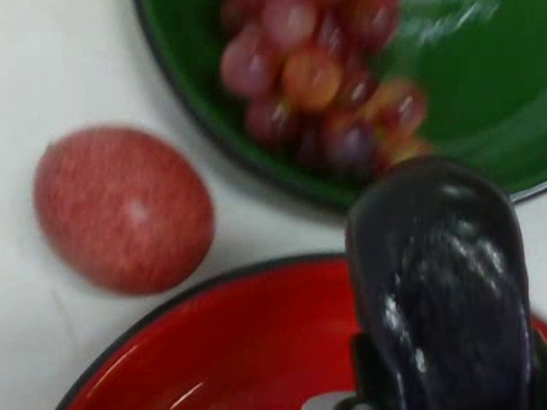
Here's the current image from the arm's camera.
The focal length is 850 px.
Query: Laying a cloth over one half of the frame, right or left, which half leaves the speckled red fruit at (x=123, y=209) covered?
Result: left
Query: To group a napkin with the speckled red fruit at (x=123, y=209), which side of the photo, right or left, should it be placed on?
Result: left
